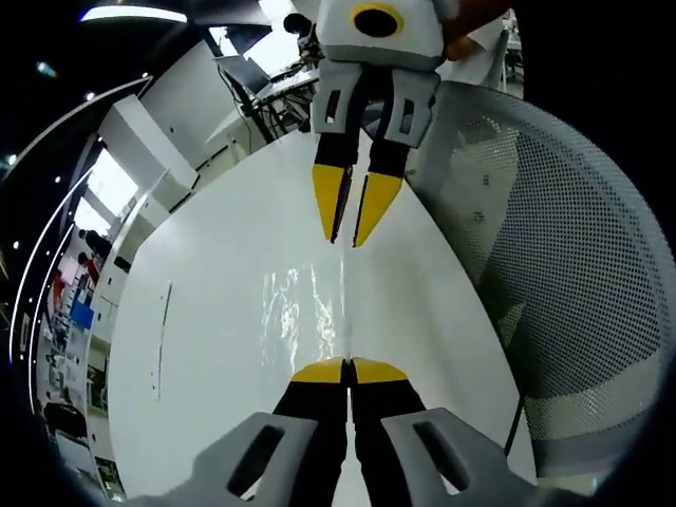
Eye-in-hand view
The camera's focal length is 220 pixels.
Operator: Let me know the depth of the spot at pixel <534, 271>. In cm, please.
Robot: 15.1 cm
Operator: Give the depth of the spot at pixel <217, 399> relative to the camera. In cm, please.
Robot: 23.5 cm
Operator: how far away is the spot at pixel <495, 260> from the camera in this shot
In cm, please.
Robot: 20.3 cm
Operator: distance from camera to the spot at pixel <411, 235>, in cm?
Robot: 27.4 cm
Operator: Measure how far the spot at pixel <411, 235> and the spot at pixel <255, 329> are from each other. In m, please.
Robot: 0.245 m
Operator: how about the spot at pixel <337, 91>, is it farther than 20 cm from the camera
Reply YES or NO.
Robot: NO
